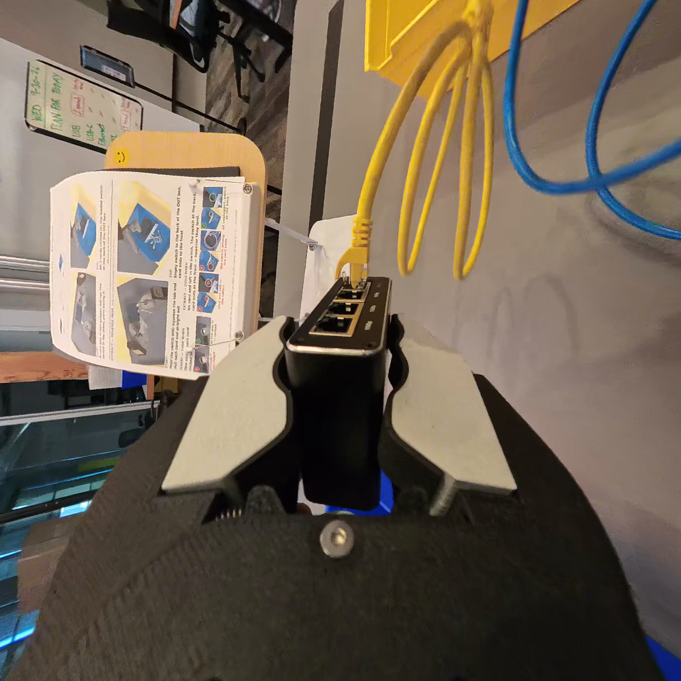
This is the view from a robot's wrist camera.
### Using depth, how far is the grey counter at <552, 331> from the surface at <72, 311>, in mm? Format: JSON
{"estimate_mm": 657}

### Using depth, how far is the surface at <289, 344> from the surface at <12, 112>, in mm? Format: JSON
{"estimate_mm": 5066}

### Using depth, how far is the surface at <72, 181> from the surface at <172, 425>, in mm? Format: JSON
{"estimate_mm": 580}

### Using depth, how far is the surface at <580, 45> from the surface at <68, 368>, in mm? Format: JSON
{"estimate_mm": 2926}

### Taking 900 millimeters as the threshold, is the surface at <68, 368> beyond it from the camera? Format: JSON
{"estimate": true}

